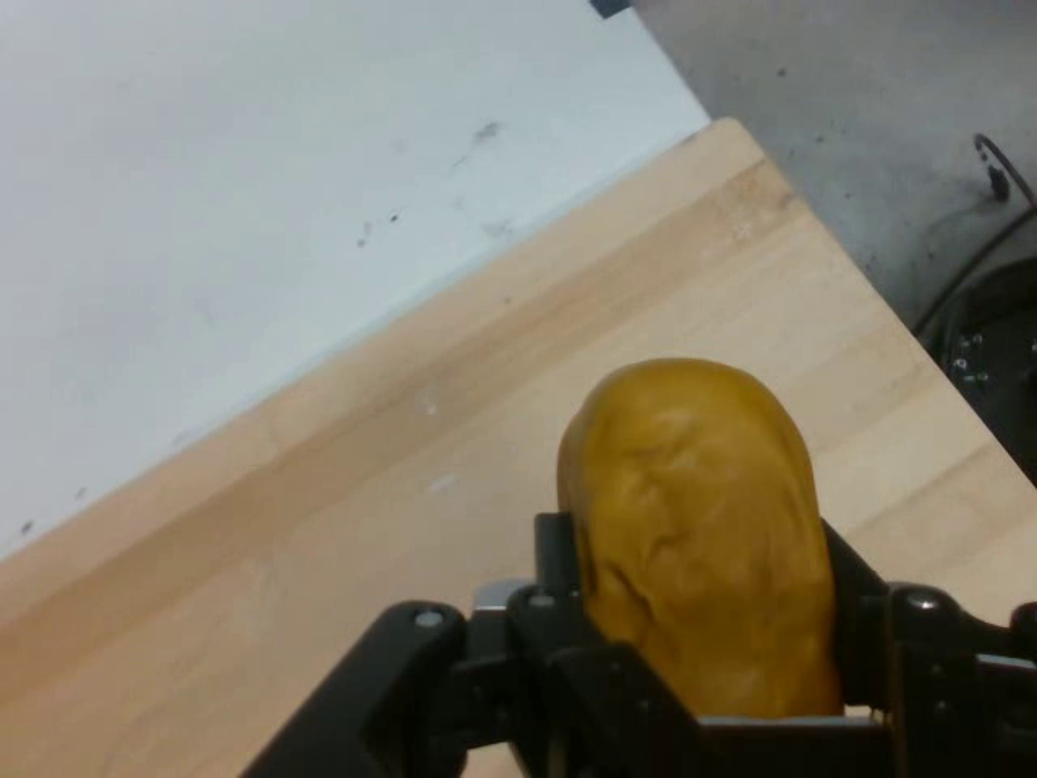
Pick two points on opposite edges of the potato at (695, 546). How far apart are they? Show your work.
True size ≈ 3.9 cm
Opposite edges: (581, 568), (821, 522)
Size in the image = sqrt((821 - 581)^2 + (568 - 522)^2) = 244 px
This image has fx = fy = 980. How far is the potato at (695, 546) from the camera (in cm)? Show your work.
Distance = focal length * true size / size in the image = 980 * 3.9 / 244 = 15.7 cm
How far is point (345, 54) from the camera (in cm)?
38.8
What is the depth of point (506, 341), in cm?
33.3
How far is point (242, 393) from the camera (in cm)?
34.8
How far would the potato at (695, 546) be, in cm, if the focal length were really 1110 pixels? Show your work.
Distance = focal length * true size / size in the image = 1110 * 3.9 / 244 = 17.7 cm
